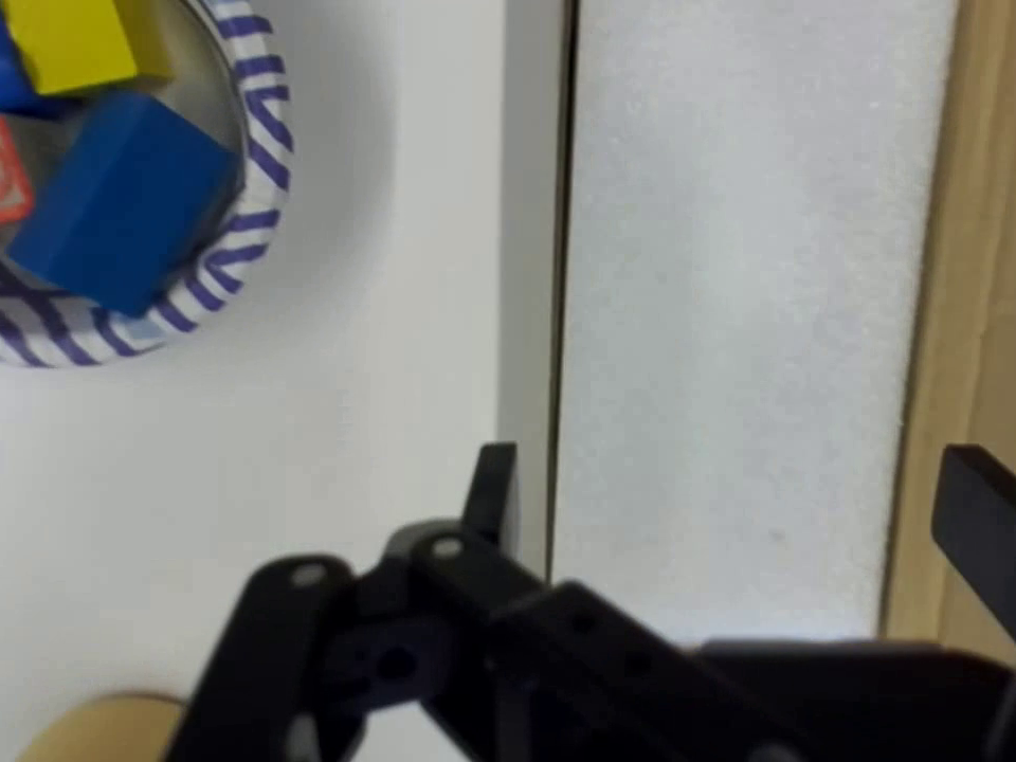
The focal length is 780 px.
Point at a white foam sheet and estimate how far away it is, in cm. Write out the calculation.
Pixel: (759, 118)
Opposite edges: (566, 305), (912, 325)
Size in the image = sqrt((912 - 566)^2 + (325 - 305)^2) = 347 px
True size: about 13.3 cm
Distance = focal length * true size / size in the image = 780 * 13.3 / 347 = 29.9 cm
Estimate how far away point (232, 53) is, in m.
0.206
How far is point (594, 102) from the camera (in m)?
0.271
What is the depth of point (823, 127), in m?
0.280
